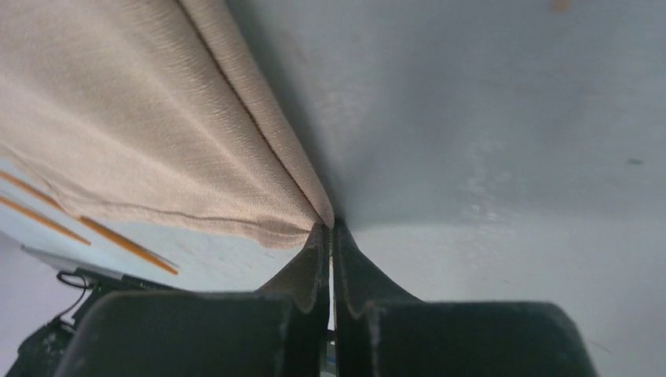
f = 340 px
distance camera the spot at pixel (x=155, y=107)
Give it in inches. No need to be exact. Number only.

5

Give me the direct distance from the napkin near (x=133, y=118) to the spot at pixel (x=229, y=23). Give it in inches. No need to be exact. Number only.

3

What's the camera's distance to the spot at pixel (x=571, y=155) in inches? No need to be exact. Number only.

3

which one closer to camera, the napkin near (x=133, y=118) or the spot at pixel (x=519, y=70)?

spot at pixel (x=519, y=70)

how far the spot at pixel (x=519, y=70) from the spot at pixel (x=155, y=107)
Give it in inches. No need to be exact. Number only.

5

How far is the spot at pixel (x=47, y=103) from where the picture was taken in inches? No need to be exact. Number only.

6

Work out how far the spot at pixel (x=229, y=23) is from the camera's viewpoint. Give it in inches. No need to be exact. Number only.

3

At what distance from the camera does the spot at pixel (x=135, y=240) appear in inches? No need to be exact. Number only.

12

